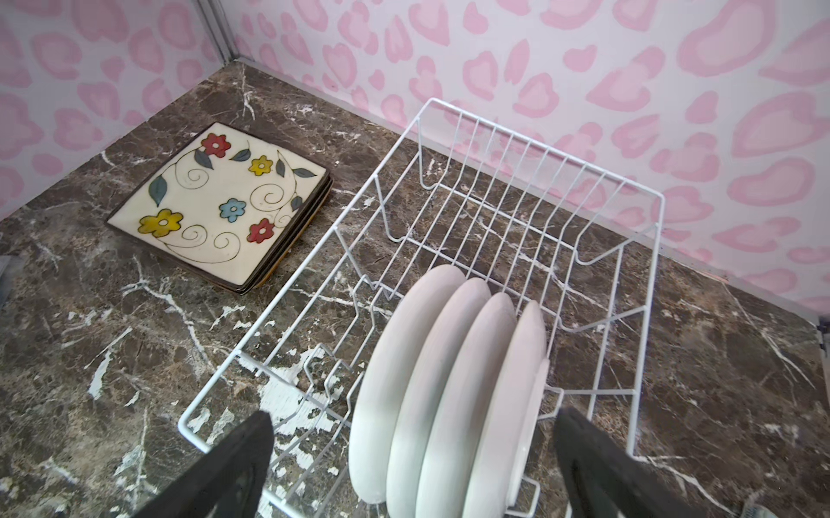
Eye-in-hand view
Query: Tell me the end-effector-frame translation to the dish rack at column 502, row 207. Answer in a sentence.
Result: In the tool frame, the offset from the fingertips to the dish rack at column 502, row 207 is 15.7 cm to the right, 5.9 cm down and 40.9 cm forward.
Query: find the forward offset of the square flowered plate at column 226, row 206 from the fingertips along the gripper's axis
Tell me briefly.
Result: 33.7 cm forward.
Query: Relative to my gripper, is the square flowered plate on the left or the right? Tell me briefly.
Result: Left for the square flowered plate.
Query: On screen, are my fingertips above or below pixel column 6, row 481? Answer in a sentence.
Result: In the photo, the fingertips are above pixel column 6, row 481.
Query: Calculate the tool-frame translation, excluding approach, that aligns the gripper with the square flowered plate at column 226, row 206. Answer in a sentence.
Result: It's 25.7 cm to the left and 3.2 cm down in the gripper's frame.
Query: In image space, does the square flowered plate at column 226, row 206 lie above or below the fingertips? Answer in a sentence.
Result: The square flowered plate at column 226, row 206 appears above the fingertips in the picture.
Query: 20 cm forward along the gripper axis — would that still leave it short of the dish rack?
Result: Yes
